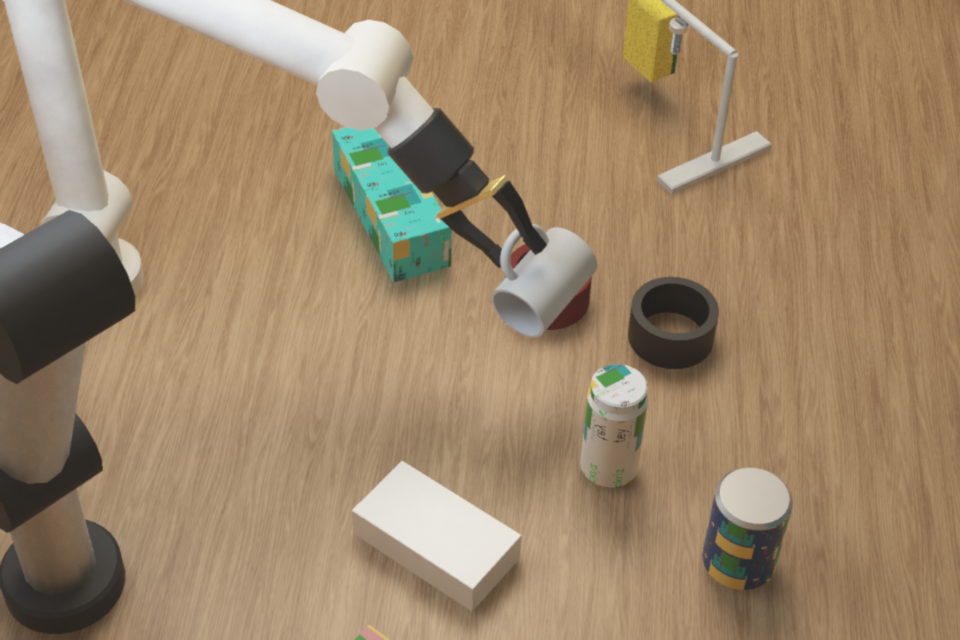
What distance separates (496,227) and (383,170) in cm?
15.3

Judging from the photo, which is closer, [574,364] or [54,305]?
[54,305]

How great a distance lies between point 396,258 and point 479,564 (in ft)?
1.410

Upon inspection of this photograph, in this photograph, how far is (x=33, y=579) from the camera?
1504 mm

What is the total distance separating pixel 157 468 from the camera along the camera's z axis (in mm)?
1664

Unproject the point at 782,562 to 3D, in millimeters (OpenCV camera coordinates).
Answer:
(303, 243, 1599)

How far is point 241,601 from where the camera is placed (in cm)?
155.5

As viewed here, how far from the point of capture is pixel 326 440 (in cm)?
169.4

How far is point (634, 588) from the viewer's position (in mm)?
1575

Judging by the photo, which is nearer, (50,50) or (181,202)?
(50,50)

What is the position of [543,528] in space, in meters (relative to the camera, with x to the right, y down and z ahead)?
(0.065, 0.212, 1.622)

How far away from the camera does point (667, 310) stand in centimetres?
182.9

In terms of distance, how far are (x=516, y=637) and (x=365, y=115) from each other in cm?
52.5

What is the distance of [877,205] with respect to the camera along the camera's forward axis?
196.2 centimetres

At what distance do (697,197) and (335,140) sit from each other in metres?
0.450

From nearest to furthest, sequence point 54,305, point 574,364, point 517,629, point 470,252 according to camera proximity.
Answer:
1. point 54,305
2. point 517,629
3. point 574,364
4. point 470,252

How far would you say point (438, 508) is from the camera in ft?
5.205
